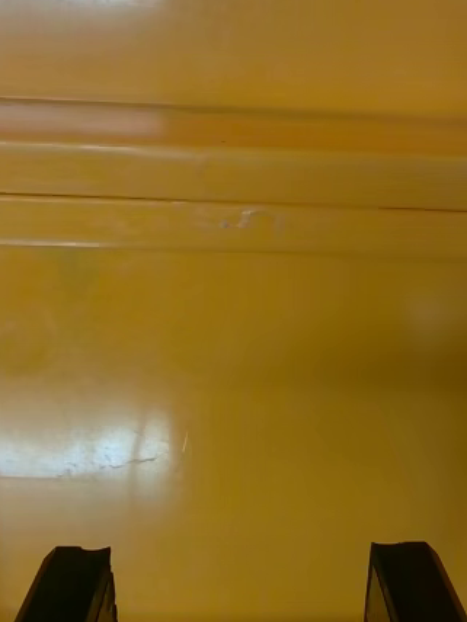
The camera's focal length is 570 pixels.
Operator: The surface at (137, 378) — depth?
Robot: Depth: 10 inches.
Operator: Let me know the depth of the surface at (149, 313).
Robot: It's 10 inches away.
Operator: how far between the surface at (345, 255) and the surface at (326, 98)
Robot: About 3 inches, straight-line.
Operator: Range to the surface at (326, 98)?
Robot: Close to 8 inches.
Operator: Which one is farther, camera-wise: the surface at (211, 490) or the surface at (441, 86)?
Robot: The surface at (211, 490) is more distant.
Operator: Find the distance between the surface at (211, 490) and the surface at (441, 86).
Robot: I get 8 inches.
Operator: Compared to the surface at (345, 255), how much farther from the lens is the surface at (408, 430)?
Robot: 4 inches, approximately.
